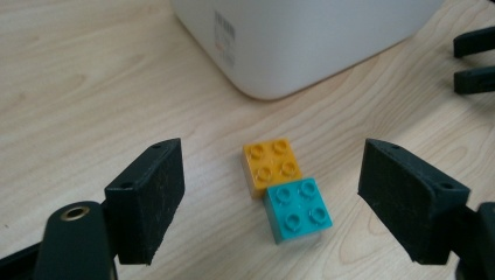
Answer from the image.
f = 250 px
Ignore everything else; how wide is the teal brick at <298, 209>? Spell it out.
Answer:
three centimetres
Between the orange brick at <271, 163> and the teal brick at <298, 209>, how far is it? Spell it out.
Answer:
three centimetres
